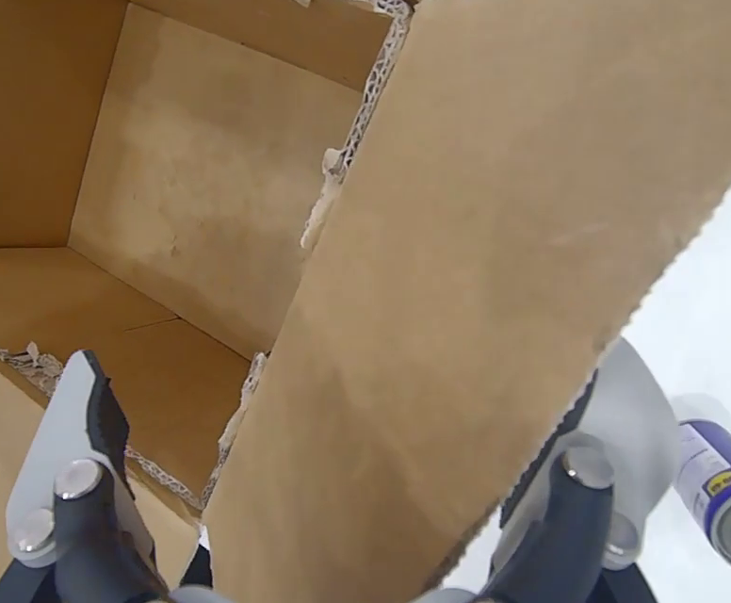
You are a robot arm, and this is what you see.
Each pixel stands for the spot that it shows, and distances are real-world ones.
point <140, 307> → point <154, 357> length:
3 inches
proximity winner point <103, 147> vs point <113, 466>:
point <113, 466>
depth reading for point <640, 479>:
3 inches
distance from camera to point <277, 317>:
14 inches
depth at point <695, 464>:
9 inches
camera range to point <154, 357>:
12 inches
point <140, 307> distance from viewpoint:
14 inches
